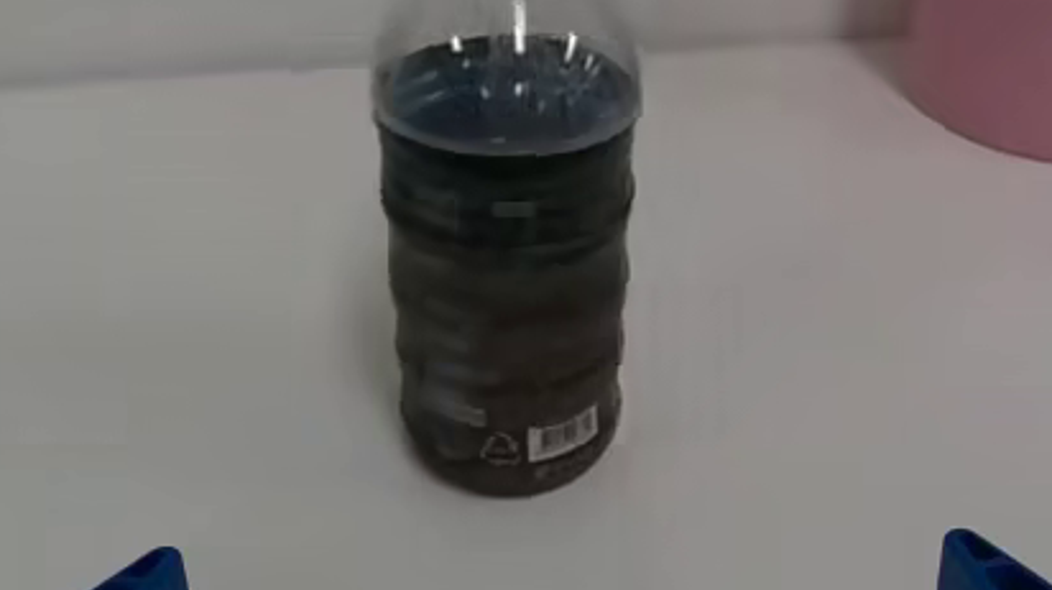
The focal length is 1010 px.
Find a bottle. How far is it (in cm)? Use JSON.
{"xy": [506, 113], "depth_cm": 23.2}
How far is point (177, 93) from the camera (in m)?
0.53
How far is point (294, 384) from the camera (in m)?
0.34
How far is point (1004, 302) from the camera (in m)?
0.39
